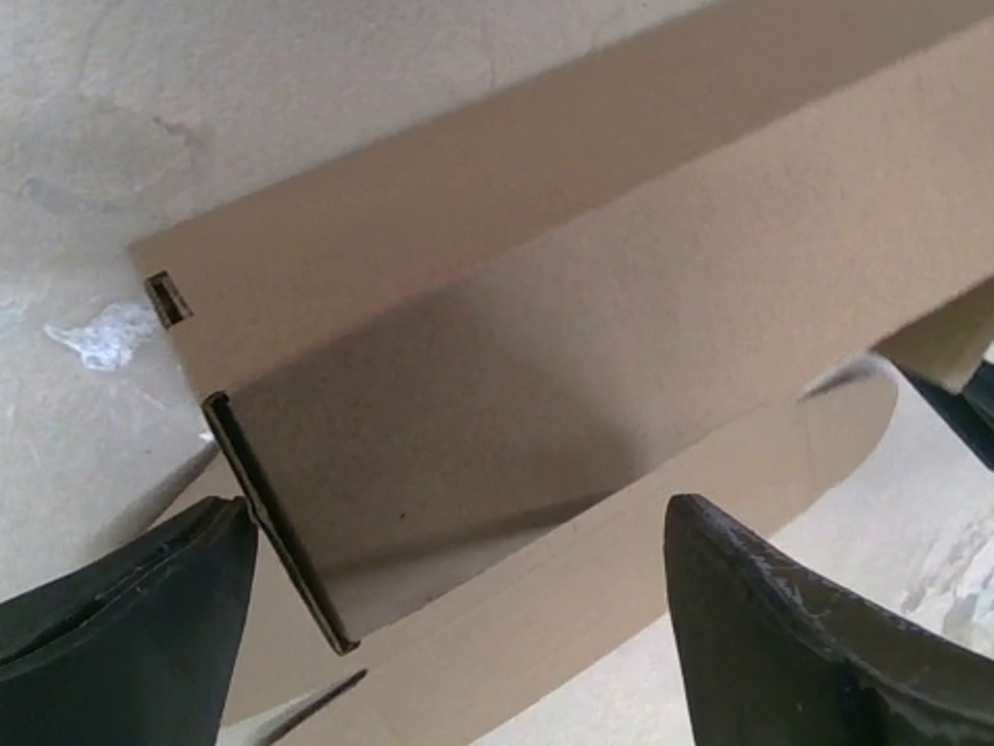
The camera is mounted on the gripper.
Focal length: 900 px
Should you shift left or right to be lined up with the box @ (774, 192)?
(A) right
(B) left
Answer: A
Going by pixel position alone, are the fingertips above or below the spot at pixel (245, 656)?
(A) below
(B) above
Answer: B
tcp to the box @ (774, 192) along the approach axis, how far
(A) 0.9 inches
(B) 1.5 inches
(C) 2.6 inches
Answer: B
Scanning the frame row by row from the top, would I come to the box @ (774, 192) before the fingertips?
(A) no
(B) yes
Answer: B
